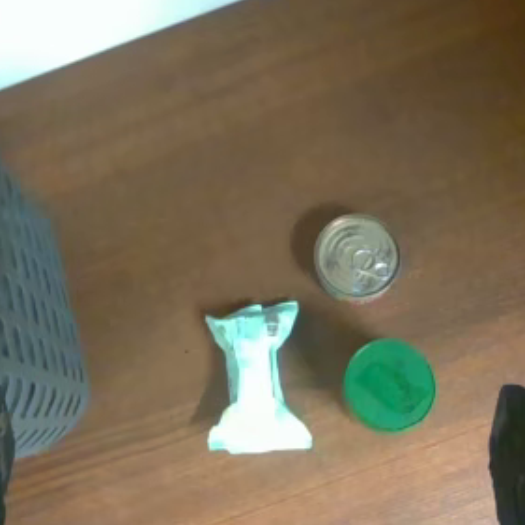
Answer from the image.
> Hey, how wide's the tin can at (357, 255)?
roughly 2.9 inches
